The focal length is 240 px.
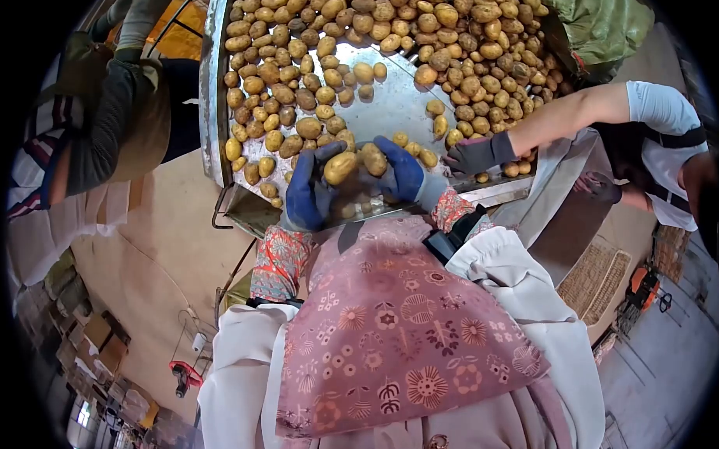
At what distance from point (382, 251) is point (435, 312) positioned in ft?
0.440

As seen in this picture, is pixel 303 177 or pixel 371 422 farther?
pixel 303 177

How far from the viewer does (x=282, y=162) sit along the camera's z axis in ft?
1.693

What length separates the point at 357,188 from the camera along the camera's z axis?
0.531 m

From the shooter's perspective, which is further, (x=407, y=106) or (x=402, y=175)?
(x=407, y=106)

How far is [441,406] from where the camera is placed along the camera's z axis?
12.1 cm

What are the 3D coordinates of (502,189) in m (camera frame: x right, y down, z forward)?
(0.347, -0.091, 0.506)

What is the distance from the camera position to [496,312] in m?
0.199

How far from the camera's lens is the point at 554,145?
443 mm

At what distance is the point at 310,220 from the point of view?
14.79 inches

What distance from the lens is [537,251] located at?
630 mm

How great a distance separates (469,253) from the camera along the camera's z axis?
335mm

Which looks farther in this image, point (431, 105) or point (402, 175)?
point (431, 105)

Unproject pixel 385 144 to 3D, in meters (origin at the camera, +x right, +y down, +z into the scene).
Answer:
(0.043, -0.138, 0.397)

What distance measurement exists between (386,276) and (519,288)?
17.7cm

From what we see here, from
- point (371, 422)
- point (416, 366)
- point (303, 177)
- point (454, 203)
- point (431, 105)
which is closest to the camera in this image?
point (371, 422)

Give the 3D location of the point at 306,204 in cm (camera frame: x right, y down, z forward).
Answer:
(-7.9, -3.0, 35.2)

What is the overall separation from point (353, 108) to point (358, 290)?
0.402 m

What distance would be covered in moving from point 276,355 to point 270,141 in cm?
40.7

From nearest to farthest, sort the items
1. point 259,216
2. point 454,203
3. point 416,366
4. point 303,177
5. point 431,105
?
point 416,366, point 303,177, point 454,203, point 431,105, point 259,216

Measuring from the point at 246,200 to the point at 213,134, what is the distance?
1.156 feet

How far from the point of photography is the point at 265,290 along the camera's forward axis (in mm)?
337

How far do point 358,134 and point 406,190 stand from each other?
0.631ft
